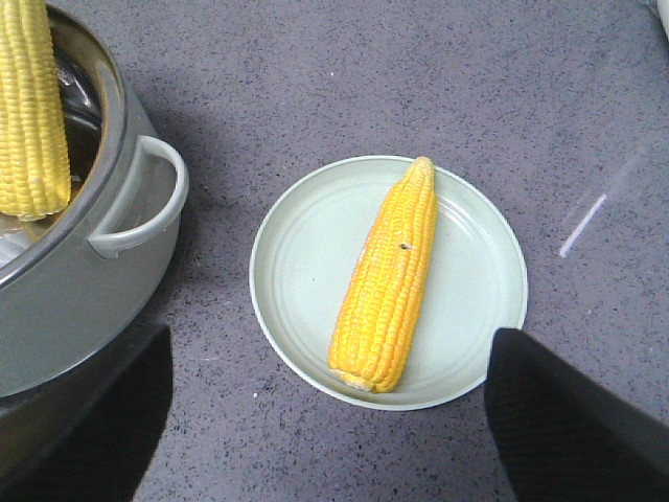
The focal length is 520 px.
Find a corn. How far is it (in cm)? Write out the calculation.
Pixel: (370, 345)
Edge pixels: (358, 263), (425, 282)
Size in pixels = sqrt((425 - 358)**2 + (282 - 263)**2) = 70 px
Real size ~ 4.6 cm
Distance from the camera = focal length * real size / size in pixels = 520 * 4.6 / 70 = 34.2 cm
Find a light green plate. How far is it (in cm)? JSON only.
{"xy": [312, 234], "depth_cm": 39.9}
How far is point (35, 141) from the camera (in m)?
0.310
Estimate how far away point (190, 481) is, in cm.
32.6
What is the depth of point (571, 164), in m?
0.451
